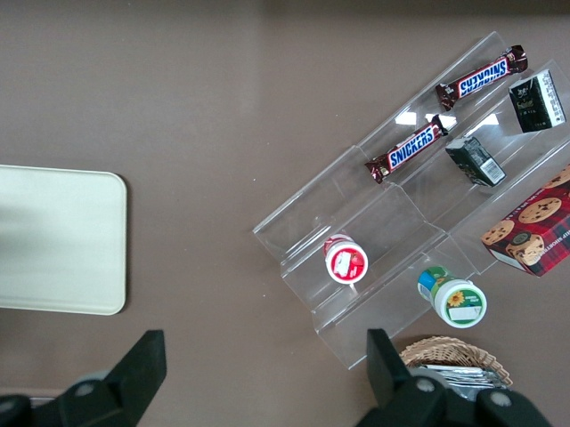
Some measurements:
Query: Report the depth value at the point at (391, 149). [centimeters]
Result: 55.0
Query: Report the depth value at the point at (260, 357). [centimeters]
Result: 63.3
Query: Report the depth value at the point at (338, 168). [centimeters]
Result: 58.7
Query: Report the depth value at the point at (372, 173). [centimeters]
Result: 53.7
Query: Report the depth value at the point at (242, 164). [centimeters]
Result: 59.2
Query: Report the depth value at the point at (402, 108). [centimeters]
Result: 57.3
